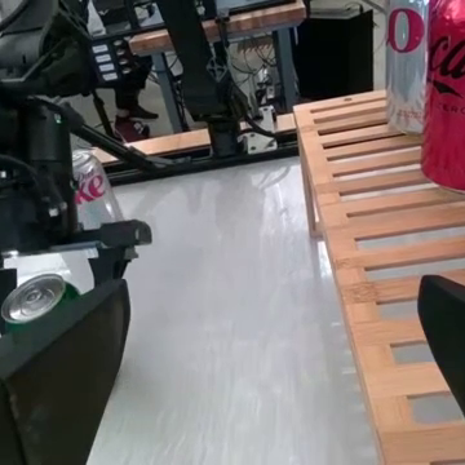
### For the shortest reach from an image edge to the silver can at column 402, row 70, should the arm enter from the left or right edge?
Right.

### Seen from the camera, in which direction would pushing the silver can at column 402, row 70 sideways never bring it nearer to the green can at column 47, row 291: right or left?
Right.

